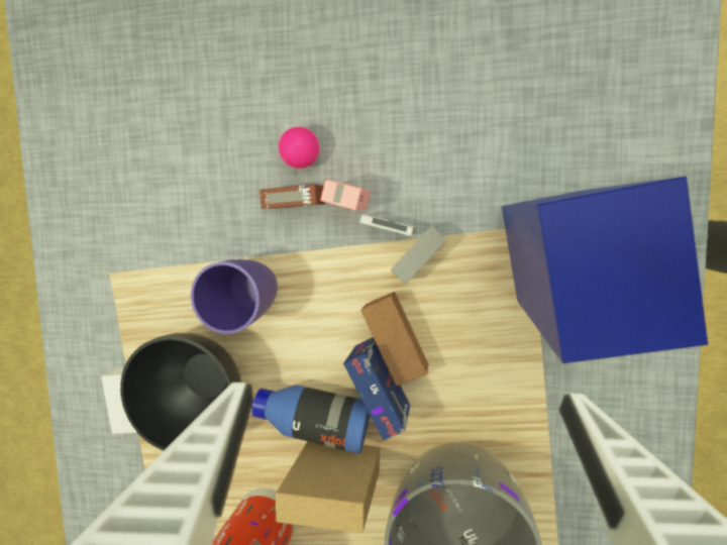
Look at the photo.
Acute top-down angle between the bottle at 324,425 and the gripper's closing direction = 7°
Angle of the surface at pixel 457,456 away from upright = 5°
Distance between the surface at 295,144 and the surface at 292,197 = 5 centimeters
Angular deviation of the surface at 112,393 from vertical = 90°
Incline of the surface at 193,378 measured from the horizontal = 0°
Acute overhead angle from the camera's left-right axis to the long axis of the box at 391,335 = 65°
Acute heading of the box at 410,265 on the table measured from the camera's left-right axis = 48°
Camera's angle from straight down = 12°
